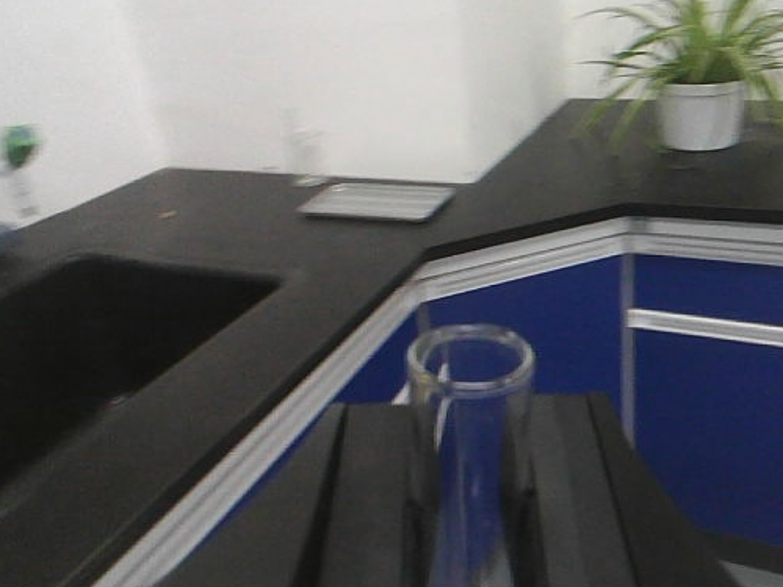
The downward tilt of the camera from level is 26 degrees.
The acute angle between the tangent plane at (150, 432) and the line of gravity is 90 degrees.
